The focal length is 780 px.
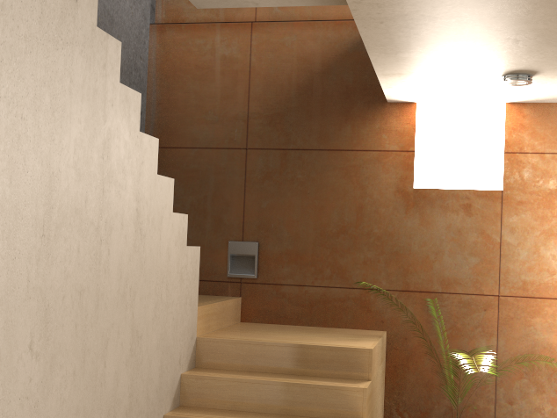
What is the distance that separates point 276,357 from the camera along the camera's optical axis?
14.9ft

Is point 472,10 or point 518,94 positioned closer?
point 472,10

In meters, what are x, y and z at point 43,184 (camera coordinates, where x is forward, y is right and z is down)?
(2.85, -0.86, -0.09)

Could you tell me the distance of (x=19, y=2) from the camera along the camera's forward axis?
2.67m

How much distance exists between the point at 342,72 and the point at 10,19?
10.6 ft

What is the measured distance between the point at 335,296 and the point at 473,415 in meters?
1.23

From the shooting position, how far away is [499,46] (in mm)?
3872

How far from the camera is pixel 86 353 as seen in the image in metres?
3.23

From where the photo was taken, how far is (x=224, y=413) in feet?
13.9

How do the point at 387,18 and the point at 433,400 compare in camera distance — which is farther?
the point at 433,400

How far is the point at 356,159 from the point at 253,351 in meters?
1.67

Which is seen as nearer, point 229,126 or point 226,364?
point 226,364

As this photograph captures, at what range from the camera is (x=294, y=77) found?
5.62m

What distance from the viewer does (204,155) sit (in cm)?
574

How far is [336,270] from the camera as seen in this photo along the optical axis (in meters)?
5.48

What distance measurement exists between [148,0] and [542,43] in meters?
3.14

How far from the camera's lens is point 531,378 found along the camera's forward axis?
203 inches

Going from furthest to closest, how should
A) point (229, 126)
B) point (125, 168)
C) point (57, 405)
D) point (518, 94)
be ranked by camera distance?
point (229, 126), point (518, 94), point (125, 168), point (57, 405)

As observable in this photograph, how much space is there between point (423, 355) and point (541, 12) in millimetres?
2727

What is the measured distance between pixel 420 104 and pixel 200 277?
2.01 meters

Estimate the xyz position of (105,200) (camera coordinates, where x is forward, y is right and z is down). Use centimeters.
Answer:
(337, -74, -4)

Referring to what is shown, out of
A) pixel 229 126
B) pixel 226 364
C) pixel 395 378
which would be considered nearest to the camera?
pixel 226 364

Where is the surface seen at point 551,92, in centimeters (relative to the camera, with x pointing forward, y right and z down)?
(492, 172, -74)
